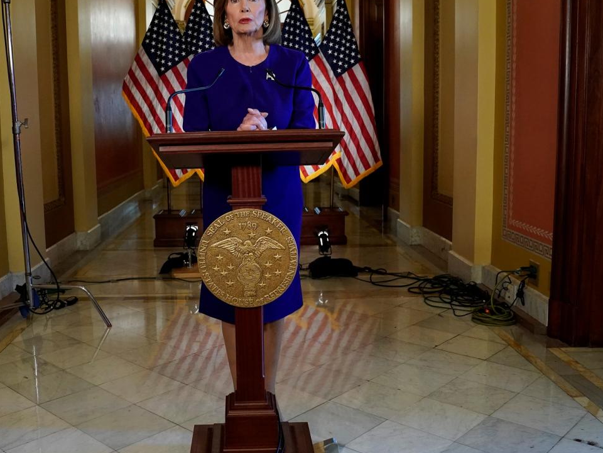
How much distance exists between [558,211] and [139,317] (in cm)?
259

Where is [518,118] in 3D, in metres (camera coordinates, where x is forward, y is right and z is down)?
(4.13, 1.39, -0.70)

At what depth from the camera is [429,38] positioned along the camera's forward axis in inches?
251

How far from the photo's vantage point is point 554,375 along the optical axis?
308 centimetres

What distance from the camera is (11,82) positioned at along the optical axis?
144 inches

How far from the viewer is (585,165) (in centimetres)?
333

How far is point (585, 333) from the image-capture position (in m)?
3.45

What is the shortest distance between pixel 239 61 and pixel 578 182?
214 centimetres

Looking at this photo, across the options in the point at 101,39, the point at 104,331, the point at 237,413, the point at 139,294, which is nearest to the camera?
the point at 237,413

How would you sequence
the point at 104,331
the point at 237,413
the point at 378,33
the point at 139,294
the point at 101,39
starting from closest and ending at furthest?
1. the point at 237,413
2. the point at 104,331
3. the point at 139,294
4. the point at 101,39
5. the point at 378,33

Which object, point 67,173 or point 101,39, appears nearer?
point 67,173

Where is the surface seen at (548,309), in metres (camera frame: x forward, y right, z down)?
(3.67, 1.38, 0.46)

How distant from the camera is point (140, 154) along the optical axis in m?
10.5

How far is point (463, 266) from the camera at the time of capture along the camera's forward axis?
4.95 meters

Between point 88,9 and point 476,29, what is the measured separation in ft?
13.6

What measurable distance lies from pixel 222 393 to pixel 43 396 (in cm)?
81

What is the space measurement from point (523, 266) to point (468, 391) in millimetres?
1468

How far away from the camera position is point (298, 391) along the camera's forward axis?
288 centimetres

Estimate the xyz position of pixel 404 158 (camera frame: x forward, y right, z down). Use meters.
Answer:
(6.96, 1.13, -0.74)

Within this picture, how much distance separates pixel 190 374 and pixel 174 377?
83mm

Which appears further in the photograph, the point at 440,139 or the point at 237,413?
the point at 440,139

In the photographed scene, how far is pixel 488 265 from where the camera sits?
468 cm

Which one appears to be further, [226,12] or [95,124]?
[95,124]
